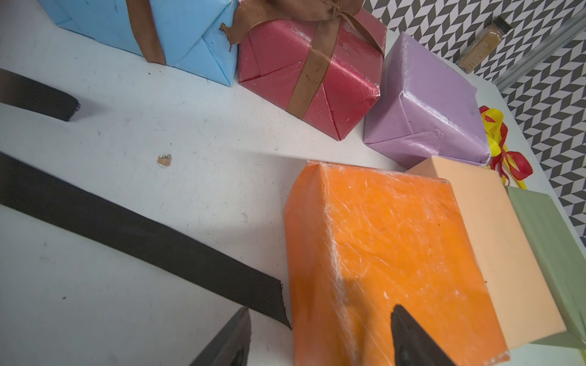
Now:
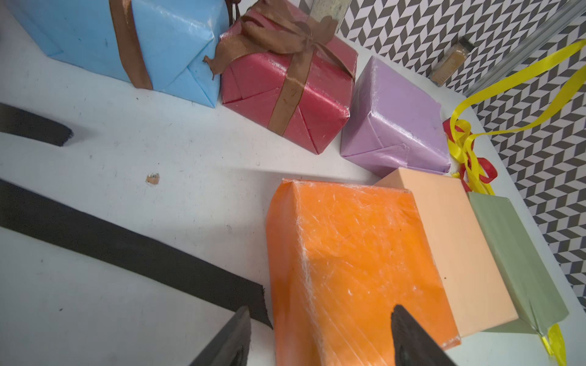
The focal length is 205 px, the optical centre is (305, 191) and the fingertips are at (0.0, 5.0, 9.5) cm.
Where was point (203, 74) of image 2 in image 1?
[219, 46]
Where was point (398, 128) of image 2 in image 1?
[433, 111]
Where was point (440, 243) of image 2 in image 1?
[479, 242]
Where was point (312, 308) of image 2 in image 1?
[344, 312]
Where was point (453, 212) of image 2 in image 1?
[492, 208]
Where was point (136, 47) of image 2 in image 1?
[147, 12]
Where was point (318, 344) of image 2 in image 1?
[351, 356]
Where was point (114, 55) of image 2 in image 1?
[124, 21]
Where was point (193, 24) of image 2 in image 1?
out of view
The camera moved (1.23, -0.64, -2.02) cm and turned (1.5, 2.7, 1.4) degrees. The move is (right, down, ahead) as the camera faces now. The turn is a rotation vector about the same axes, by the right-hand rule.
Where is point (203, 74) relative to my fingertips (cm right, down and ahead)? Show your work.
Match in image 1: (219, 46)
Lens distortion: small
With the camera's turn undone = (219, 46) rotated by (-1.5, -2.7, -1.4) degrees = (206, 53)
Disparity in y = 53 - 74 = -21 px
Pixels from centre = 53 - 191 = -138 px
Depth = (focal length × move down - pixels from centre × move ahead) / disparity = (205 × (-0.64) - (-138) × (-2.02)) / (-21) = (-131.2 - 278.76) / (-21) = -409.96 / (-21) = 19.5 cm
Right of the camera ≈ -9.8 cm
Down from the camera ≈ -10.4 cm
Offset = (right, down, depth) - fingertips = (-9.8, -10.4, 19.5) - (0.0, 5.0, 9.5) = (-9.8, -15.4, 10.0) cm
Would the fingertips close on that exact spot? no
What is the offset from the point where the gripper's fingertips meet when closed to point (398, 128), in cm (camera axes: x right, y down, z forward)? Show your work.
Match in image 1: (433, 111)
Lens distortion: small
With the camera's turn undone = (433, 111) rotated by (-1.5, -2.7, -1.4) degrees = (417, 116)
Disparity in x = 417 - 398 = 19 px
Pixels from centre = 417 - 305 = 112 px
Depth = (focal length × move right - pixels from centre × move ahead) / disparity = (205 × 1.23 - 112 × (-2.02)) / 19 = (252.15 - (-226.24)) / 19 = 478.39 / 19 = 25.2 cm
Right of the camera ≈ 11.4 cm
Down from the camera ≈ -7.3 cm
Offset = (right, down, depth) - fingertips = (11.4, -7.3, 25.2) - (0.0, 5.0, 9.5) = (11.4, -12.3, 15.7) cm
Would the fingertips close on that exact spot? no
